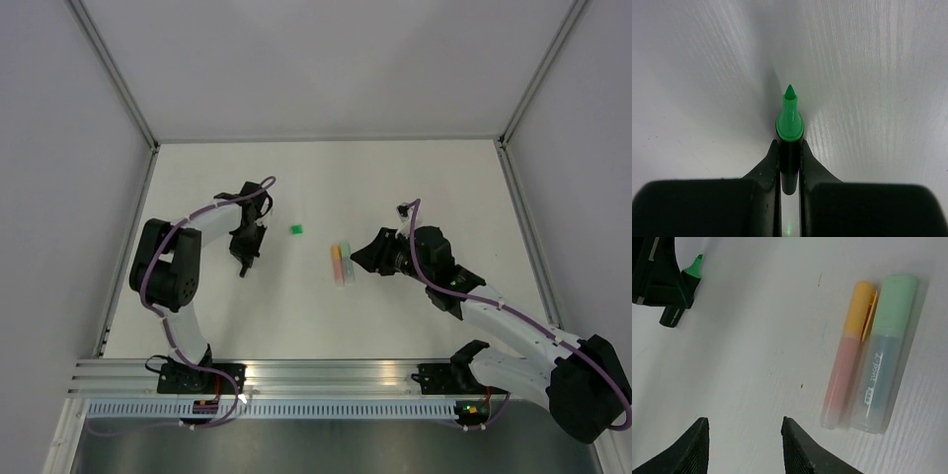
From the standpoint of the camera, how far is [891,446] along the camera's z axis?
0.26 metres

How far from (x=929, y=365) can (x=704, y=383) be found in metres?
0.24

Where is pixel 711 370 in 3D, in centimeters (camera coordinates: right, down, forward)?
(-9.0, 1.7, 38.3)

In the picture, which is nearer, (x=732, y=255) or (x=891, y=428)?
(x=891, y=428)

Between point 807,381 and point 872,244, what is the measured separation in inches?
4.98

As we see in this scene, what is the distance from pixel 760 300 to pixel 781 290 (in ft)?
0.09

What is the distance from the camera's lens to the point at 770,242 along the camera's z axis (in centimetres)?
36.4

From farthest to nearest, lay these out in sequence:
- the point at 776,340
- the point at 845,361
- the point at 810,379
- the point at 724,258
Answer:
the point at 724,258
the point at 776,340
the point at 810,379
the point at 845,361

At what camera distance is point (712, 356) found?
38.5cm

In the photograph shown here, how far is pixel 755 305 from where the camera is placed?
0.36 metres

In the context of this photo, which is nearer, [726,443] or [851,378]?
[851,378]

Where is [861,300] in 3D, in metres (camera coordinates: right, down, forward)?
(0.054, -0.042, 0.273)

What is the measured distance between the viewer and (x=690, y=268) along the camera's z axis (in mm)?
415

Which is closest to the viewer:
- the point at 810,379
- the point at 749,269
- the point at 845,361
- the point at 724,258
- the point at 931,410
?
the point at 931,410

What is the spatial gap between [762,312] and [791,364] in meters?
0.07

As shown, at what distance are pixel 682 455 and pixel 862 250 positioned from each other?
254 millimetres

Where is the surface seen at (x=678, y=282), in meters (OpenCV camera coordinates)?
(-0.128, -0.084, 0.383)

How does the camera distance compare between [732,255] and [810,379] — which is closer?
[810,379]

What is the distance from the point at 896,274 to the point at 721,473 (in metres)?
0.25

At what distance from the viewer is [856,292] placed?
27.6 cm

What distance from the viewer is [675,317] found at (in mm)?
424

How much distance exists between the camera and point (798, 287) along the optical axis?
0.33 metres

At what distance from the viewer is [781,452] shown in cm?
31.0
